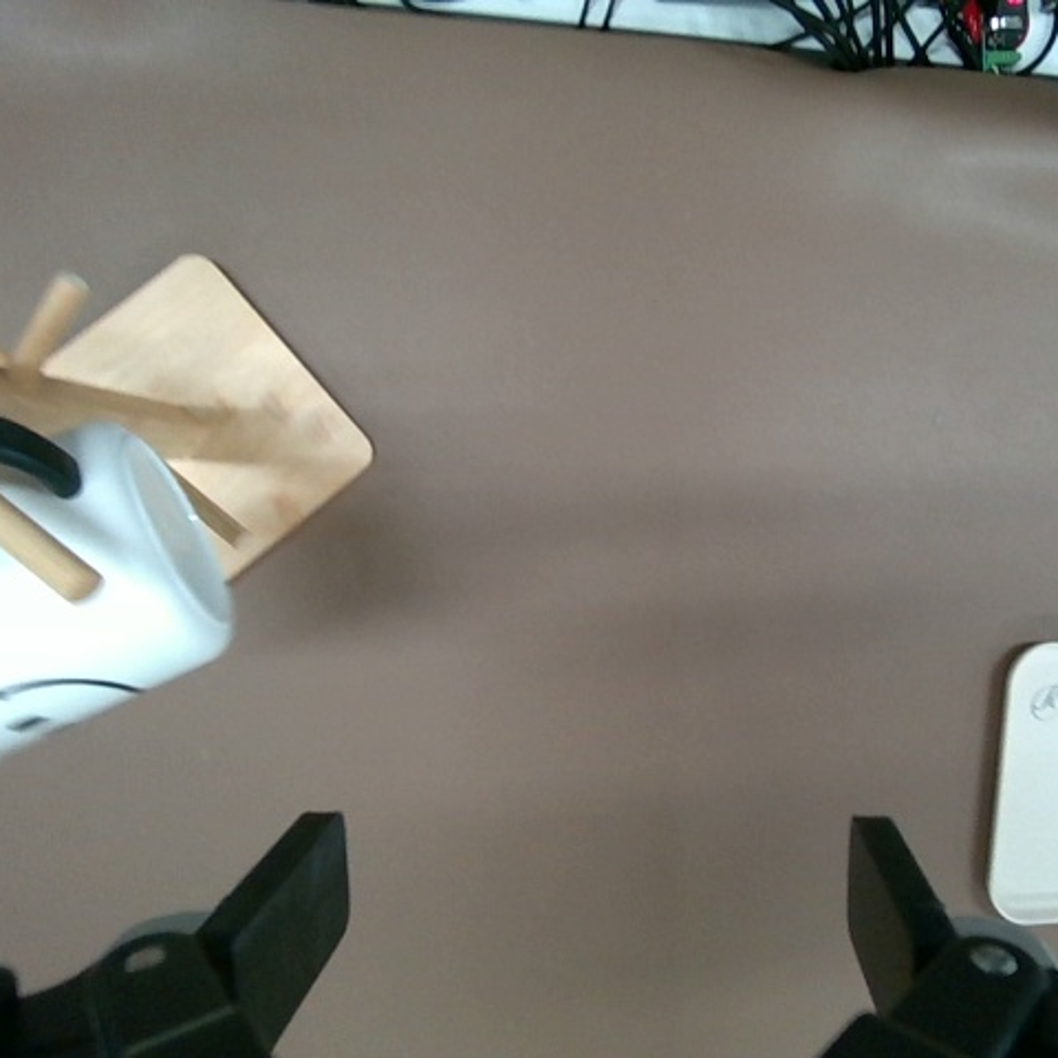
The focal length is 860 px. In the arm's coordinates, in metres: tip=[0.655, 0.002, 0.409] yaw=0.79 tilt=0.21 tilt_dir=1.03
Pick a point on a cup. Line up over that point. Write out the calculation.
Cup: at (36, 662)
Where the gripper would land: (512, 611)
Error right in the picture ~ -0.144 m
Error up in the picture ~ 0.028 m, after correcting for the viewing angle (in raw pixels, the point is below the landing spot)
Picture right, in the arm's axes = (cos(yaw), sin(yaw)) = (cos(0.79), sin(0.79)) = (0.704, 0.710)
Picture up, in the arm's axes = (-sin(yaw), cos(yaw)) = (-0.710, 0.704)
Move = error right * picture right + error up * picture up = -0.144 * (0.704, 0.710) + 0.028 * (-0.710, 0.704) = (-0.121, -0.083) m
New position = tip + move = (0.655, 0.002) + (-0.121, -0.083) = (0.534, -0.081) m
Distance to move = sqrt((-0.121)**2 + (-0.083)**2) = 0.147 m
Lined up before moving (within 0.02 m)? 0.147 >= 0.02, so no
